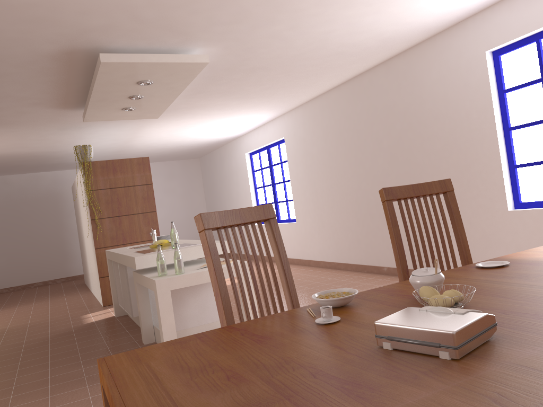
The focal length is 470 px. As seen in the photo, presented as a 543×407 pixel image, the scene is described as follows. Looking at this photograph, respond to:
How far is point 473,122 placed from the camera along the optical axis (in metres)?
4.39

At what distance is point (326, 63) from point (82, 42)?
256 cm

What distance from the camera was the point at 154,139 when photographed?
27.2 feet

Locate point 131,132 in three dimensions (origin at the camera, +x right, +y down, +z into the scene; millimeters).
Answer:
(-2193, -1119, 7381)

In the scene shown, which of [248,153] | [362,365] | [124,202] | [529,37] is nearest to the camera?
[362,365]

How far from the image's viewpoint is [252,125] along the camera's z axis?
829 centimetres

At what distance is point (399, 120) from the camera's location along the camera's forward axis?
17.3 ft

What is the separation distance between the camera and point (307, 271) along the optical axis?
7.00 meters

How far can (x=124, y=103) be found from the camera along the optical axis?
16.5 ft

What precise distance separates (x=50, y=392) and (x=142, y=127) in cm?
465

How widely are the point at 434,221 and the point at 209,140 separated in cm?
540

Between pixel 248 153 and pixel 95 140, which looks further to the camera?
pixel 248 153

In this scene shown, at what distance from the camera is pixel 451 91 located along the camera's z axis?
4580mm

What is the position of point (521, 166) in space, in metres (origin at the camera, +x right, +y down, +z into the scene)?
(2.18, -0.33, 4.11)

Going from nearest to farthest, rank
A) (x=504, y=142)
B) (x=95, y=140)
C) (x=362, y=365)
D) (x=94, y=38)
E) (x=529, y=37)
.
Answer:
(x=362, y=365) < (x=94, y=38) < (x=529, y=37) < (x=504, y=142) < (x=95, y=140)

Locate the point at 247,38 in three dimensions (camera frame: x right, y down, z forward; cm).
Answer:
(-21, -141, 404)

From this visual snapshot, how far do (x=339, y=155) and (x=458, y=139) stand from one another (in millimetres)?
2062

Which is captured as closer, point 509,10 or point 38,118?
point 509,10

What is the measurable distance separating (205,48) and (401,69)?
7.39ft

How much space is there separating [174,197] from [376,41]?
8024 mm

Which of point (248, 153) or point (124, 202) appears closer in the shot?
point (124, 202)

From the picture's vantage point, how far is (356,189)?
20.3 feet

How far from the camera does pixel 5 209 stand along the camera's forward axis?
10118 millimetres
